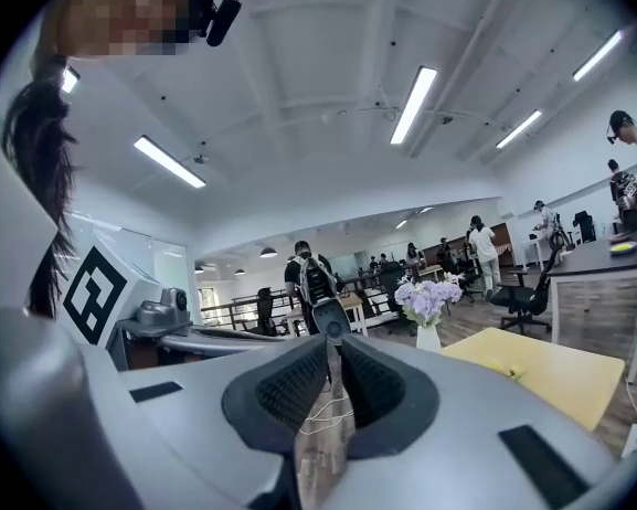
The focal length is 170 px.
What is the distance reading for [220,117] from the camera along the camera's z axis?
212.2 cm

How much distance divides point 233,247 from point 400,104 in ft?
14.547

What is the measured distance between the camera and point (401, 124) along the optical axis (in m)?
1.805

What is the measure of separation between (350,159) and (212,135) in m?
2.937

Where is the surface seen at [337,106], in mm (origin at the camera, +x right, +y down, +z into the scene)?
(282, -2587, 2324)

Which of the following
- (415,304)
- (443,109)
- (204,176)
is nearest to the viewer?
(415,304)

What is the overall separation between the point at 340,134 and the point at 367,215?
1805 millimetres

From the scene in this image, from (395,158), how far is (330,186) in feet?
6.040

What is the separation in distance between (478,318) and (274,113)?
4729 mm

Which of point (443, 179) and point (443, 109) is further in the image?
point (443, 179)

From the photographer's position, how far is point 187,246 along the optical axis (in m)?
3.374

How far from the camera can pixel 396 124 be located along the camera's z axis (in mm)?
1842

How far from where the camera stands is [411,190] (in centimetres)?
344.0

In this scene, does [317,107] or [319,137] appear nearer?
[317,107]

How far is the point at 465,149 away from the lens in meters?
3.130

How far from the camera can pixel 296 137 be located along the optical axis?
2.934 meters

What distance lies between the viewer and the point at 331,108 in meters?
2.362

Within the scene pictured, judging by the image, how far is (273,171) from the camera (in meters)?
3.635

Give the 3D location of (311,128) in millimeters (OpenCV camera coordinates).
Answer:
(-164, -2420, 2759)

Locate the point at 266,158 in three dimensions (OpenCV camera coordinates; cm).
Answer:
(-116.8, -211.0, 332.5)

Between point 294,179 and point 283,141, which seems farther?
point 294,179

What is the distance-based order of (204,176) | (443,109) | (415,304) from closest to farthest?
(415,304) < (443,109) < (204,176)

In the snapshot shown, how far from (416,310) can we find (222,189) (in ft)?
15.009
